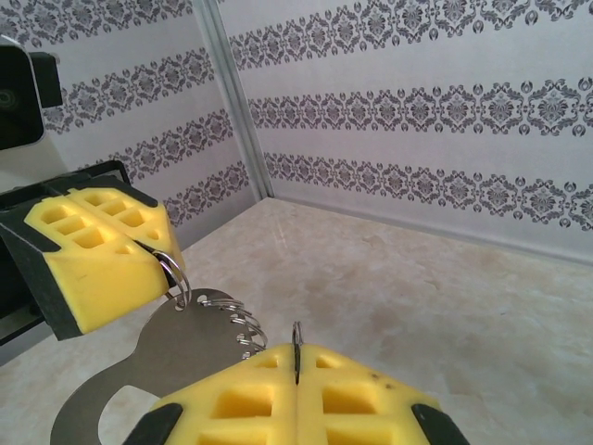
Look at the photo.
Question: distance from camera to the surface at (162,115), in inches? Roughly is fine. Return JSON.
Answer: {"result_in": 30}

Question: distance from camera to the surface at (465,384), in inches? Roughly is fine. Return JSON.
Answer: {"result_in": 15}

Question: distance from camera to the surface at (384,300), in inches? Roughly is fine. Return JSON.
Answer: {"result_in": 21}

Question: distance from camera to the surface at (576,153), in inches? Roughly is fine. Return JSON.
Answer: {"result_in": 18}

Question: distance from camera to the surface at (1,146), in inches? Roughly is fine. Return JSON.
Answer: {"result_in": 6}

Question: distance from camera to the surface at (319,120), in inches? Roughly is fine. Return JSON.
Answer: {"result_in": 29}

